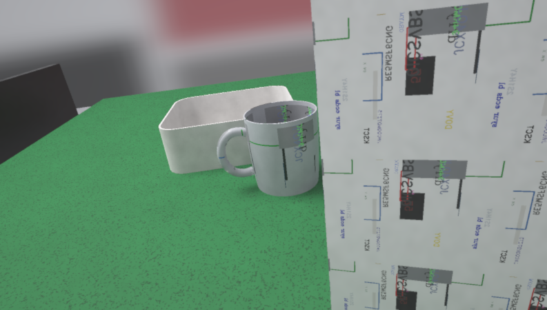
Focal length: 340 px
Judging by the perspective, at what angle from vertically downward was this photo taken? 66°.
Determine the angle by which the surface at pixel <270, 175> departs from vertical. 4°.
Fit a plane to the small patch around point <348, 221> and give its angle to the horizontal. 90°.
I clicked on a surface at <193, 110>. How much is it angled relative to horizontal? 90°.
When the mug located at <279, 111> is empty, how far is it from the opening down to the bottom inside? 9 centimeters.
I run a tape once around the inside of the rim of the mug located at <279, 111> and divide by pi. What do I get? 8 centimeters.
